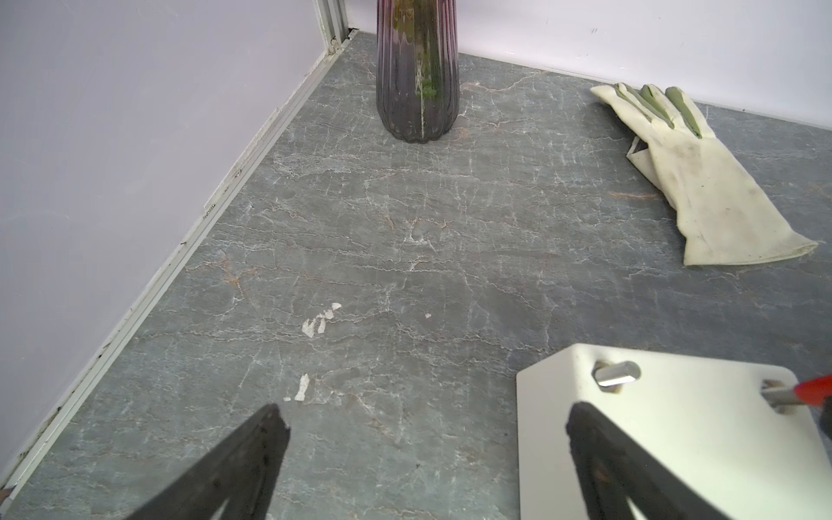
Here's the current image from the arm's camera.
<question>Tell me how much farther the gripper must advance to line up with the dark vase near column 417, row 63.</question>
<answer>Looks like 298 mm.</answer>
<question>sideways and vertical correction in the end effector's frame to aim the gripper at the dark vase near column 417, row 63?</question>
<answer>Move the gripper 2 mm to the left and 119 mm up.</answer>
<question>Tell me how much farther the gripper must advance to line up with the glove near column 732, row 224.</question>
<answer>Looks like 222 mm.</answer>
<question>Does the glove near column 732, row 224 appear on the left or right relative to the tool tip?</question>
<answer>Confirmed: right.</answer>
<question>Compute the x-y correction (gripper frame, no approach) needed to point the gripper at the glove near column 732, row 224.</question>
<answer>Aligning the claw with the glove near column 732, row 224 in gripper coordinates takes 326 mm to the right and 21 mm down.</answer>
